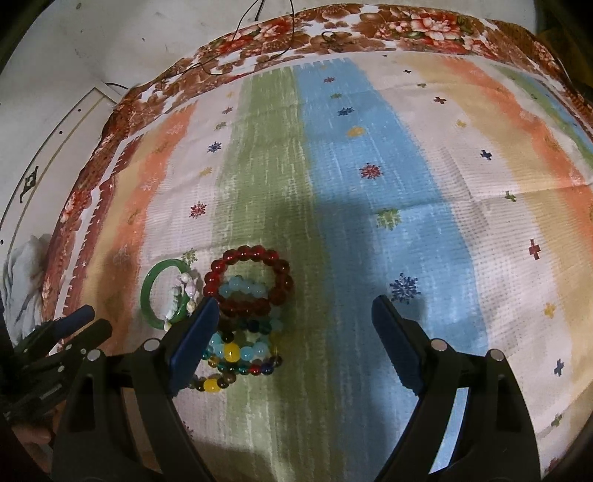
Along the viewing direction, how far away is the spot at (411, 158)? Maybe 19.9 centimeters.
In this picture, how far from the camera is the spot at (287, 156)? It's roughly 24.5 centimeters from the lens.
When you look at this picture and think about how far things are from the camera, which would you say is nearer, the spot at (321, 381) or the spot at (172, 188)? The closer one is the spot at (321, 381).
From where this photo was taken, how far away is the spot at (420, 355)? About 6.5 centimeters from the camera.
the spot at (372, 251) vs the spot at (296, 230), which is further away The spot at (296, 230), by depth.
